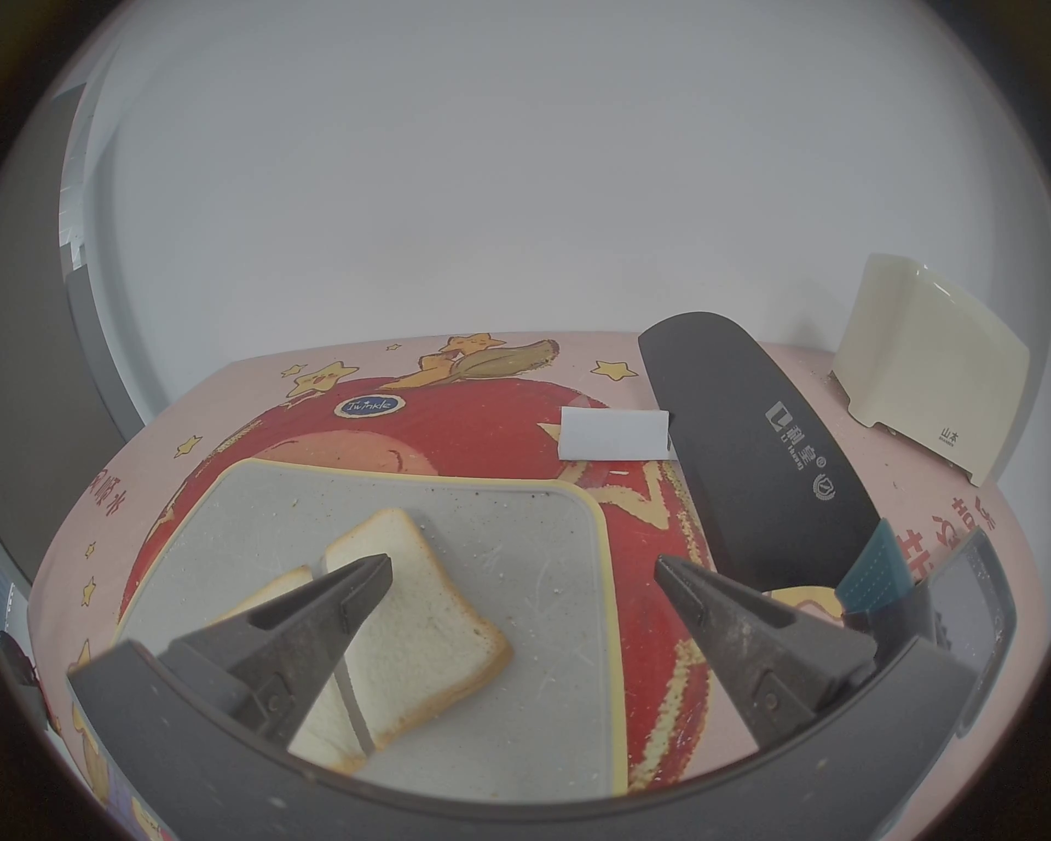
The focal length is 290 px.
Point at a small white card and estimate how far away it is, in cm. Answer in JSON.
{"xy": [593, 433], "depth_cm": 14.8}
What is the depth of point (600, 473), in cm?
14.8
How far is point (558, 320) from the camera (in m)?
0.344
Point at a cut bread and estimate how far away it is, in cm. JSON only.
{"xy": [425, 649], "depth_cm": 7.9}
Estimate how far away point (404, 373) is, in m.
0.268
